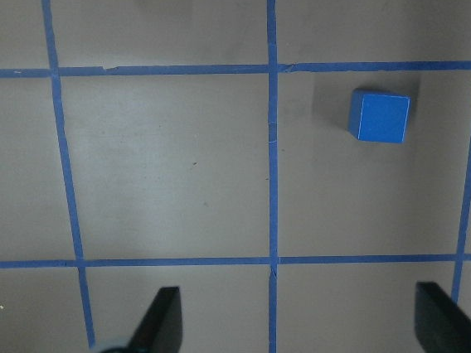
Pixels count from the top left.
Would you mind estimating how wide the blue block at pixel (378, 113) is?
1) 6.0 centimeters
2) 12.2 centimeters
1
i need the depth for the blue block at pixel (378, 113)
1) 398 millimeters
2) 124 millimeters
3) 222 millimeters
1
